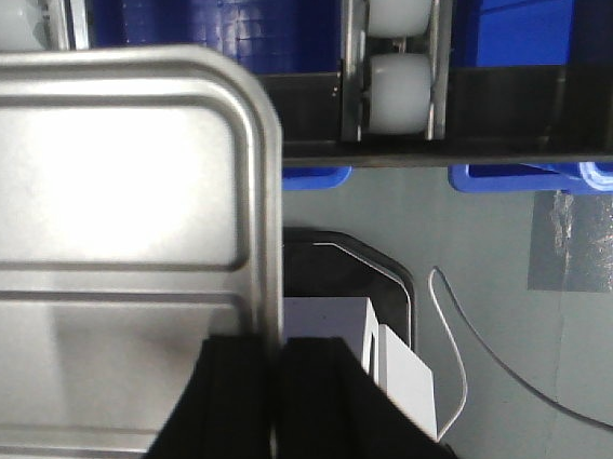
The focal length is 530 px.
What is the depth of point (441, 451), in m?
0.074
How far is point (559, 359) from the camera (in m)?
0.855
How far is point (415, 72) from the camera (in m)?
0.199
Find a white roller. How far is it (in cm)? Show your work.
Location: (400, 78)
Edge pixels: (399, 132), (402, 54)
Size in the image = sqrt((402 - 399)^2 + (132 - 54)^2) = 78 px
Actual size ≈ 2.9 cm
Depth = focal length * actual size / size in the image = 530 * 2.9 / 78 = 19.7 cm
